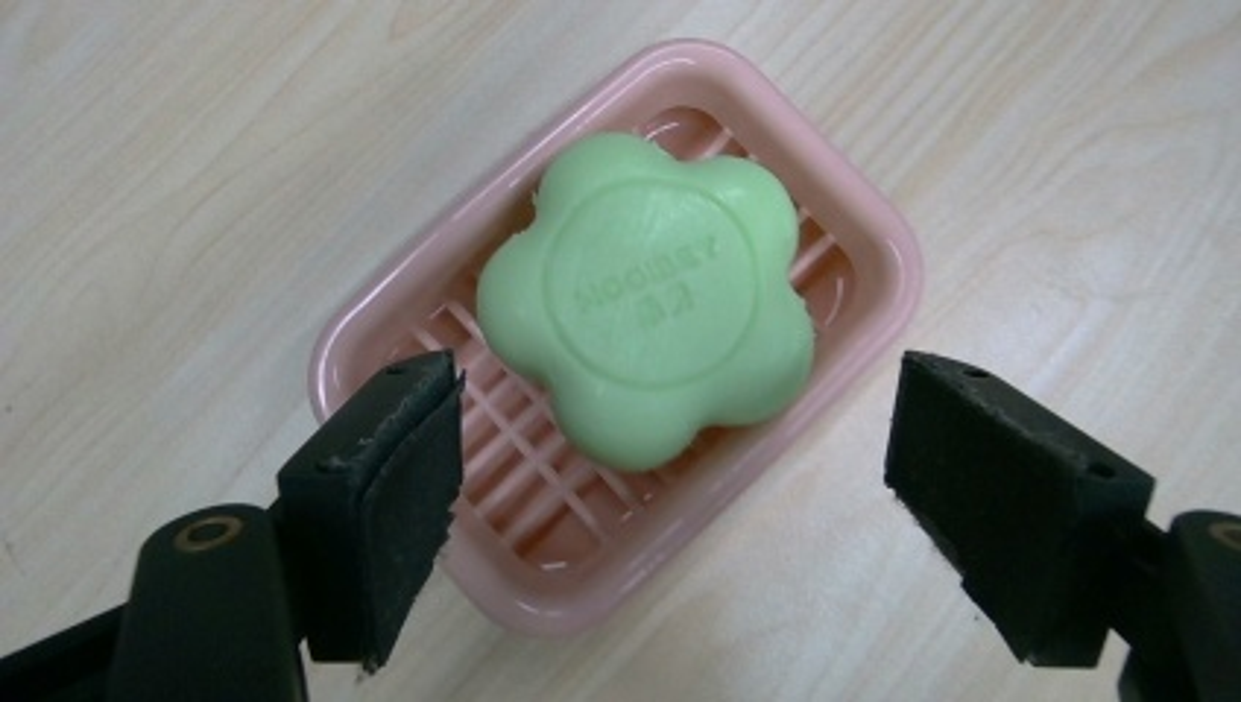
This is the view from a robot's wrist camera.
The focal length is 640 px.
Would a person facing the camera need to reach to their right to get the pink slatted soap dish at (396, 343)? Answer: yes
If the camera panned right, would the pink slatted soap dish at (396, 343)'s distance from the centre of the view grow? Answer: yes
